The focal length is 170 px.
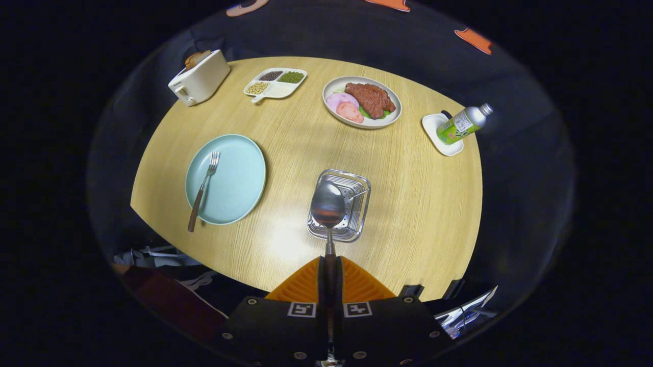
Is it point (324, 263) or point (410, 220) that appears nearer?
point (324, 263)

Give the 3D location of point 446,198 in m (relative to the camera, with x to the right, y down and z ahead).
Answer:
(0.284, 0.022, 0.339)

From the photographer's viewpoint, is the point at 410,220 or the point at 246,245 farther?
the point at 410,220

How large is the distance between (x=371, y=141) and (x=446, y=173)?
0.217 meters

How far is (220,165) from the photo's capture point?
307 mm

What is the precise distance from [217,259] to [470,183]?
2.221ft

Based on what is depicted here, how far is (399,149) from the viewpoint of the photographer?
1.157ft

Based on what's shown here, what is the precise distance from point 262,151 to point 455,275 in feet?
2.006

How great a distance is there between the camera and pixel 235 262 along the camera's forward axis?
0.908 feet

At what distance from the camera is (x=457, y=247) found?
31.7 cm

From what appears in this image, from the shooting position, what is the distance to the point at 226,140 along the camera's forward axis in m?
0.306

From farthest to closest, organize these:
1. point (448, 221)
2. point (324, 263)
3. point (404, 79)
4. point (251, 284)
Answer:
1. point (404, 79)
2. point (448, 221)
3. point (251, 284)
4. point (324, 263)

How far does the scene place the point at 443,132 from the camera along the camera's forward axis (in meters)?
0.343

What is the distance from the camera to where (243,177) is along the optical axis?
307 millimetres

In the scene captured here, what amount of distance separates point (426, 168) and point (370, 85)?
0.293 meters

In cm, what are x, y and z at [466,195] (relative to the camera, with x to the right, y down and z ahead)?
(37.1, 1.6, 34.6)

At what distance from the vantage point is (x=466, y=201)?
34.3cm

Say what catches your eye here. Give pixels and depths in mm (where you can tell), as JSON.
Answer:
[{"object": "bottle", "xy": [463, 124], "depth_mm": 268}, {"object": "desk", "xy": [285, 153], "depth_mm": 331}, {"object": "spoon", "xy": [328, 214]}, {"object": "small white dish", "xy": [450, 150], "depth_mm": 363}]
